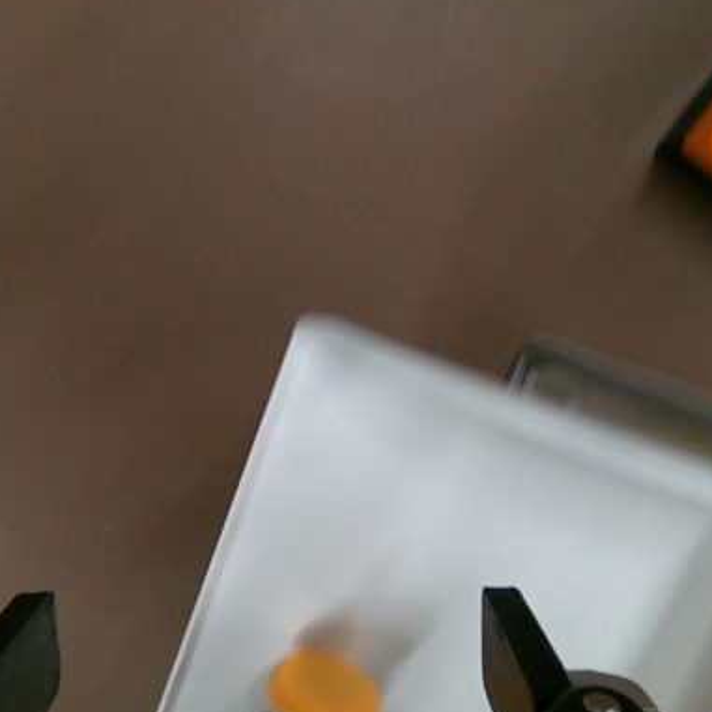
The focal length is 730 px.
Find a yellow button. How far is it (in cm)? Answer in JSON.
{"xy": [324, 699], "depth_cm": 23.6}
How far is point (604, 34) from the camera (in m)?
0.430
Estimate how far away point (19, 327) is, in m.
0.450
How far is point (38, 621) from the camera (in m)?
0.139
